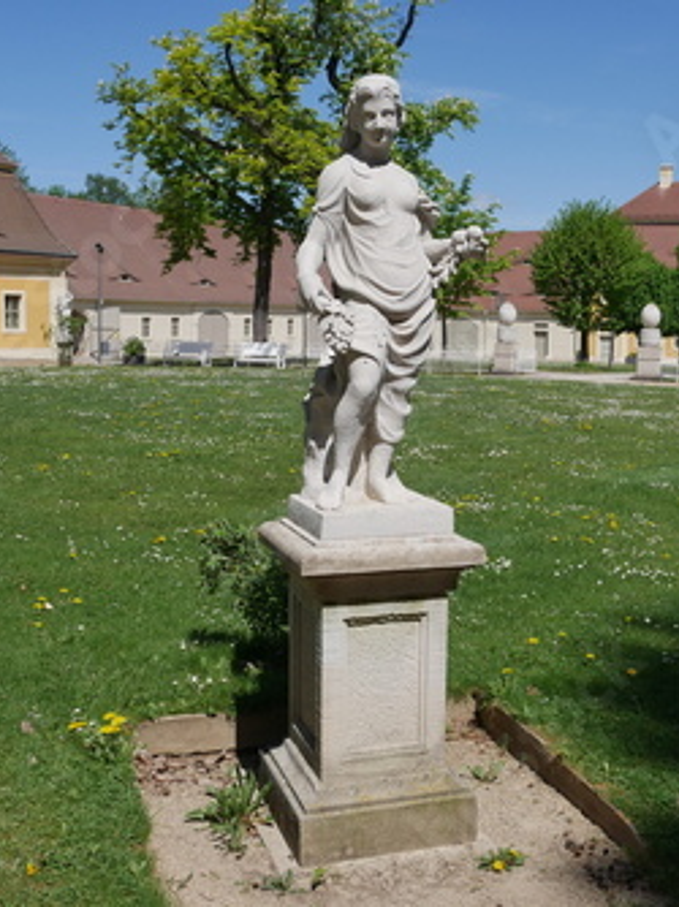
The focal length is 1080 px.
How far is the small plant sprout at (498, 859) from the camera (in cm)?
442.6
